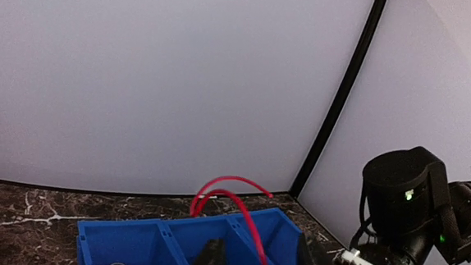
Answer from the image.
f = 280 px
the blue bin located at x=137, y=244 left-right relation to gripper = left
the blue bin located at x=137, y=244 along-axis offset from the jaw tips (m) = 0.22
